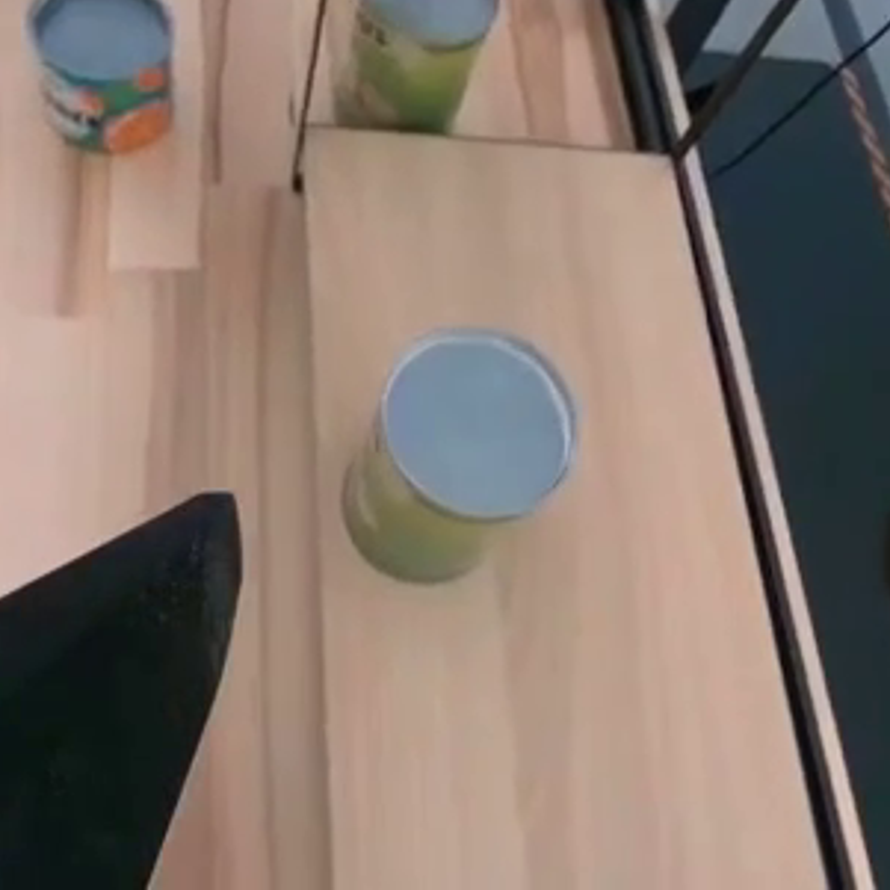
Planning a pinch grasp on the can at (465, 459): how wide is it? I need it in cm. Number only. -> 6.1
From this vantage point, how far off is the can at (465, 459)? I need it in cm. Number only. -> 31.7
